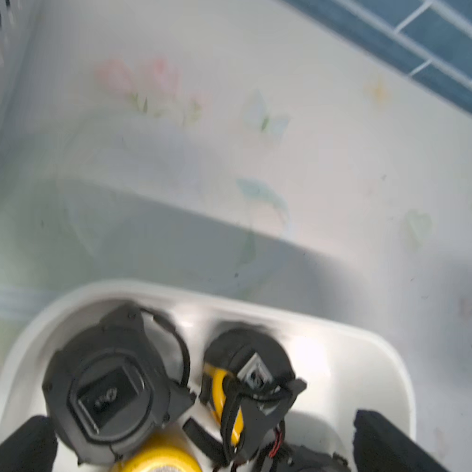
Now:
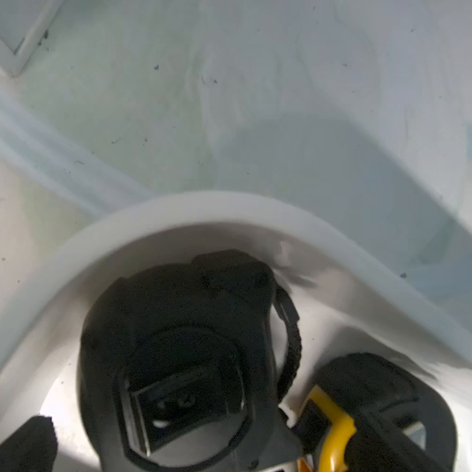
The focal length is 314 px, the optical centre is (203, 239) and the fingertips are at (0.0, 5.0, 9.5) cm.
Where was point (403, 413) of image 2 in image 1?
[245, 353]
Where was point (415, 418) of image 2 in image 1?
[253, 352]
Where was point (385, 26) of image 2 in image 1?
[166, 150]
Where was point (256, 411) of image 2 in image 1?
[153, 385]
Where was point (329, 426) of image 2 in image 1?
[212, 380]
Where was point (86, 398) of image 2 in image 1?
[54, 418]
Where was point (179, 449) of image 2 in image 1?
[118, 425]
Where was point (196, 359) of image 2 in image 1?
[109, 370]
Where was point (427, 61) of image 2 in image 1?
[198, 157]
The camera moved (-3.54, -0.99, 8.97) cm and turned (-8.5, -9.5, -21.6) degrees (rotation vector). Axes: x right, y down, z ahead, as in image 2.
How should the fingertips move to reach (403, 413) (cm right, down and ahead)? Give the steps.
Match in image 1: (245, 353)
Lens distortion: small
Without the rotation = (245, 353) rotated by (8.5, 9.5, 21.6) degrees = (259, 322)
Disparity in x = 259 − 403 = -144 px
Pixels from centre = 259 − 203 = 56 px
Depth = (focal length × move right − pixels from centre × move ahead) ÷ disparity = (314 × (-3.54) − 56 × 8.97) ÷ (-144) = (-1111.56 − 502.32) ÷ (-144) = -1613.88 ÷ (-144) = 11.2 cm
Right of the camera ≈ 7.2 cm
Down from the camera ≈ 5.8 cm
Offset = (right, down, depth) − fingertips = (7.2, 5.8, 11.2) − (0.0, 5.0, 9.5) = (7.2, 0.8, 1.7) cm
If I closed now, would that point be between the fingertips? no
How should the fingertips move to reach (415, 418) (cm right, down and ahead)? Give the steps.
Match in image 1: (253, 352)
Lens distortion: small
Without the rotation = (253, 352) rotated by (8.5, 9.5, 21.6) degrees = (267, 325)
Disparity in x = 267 − 415 = -148 px
Pixels from centre = 267 − 203 = 64 px
Depth = (focal length × move right − pixels from centre × move ahead) ÷ disparity = (314 × (-3.54) − 64 × 8.97) ÷ (-148) = (-1111.56 − 574.08) ÷ (-148) = -1685.64 ÷ (-148) = 11.4 cm
Right of the camera ≈ 7.7 cm
Down from the camera ≈ 6.1 cm
Offset = (right, down, depth) − fingertips = (7.7, 6.1, 11.4) − (0.0, 5.0, 9.5) = (7.7, 1.1, 1.9) cm
If I closed now, would that point be between the fingertips? no
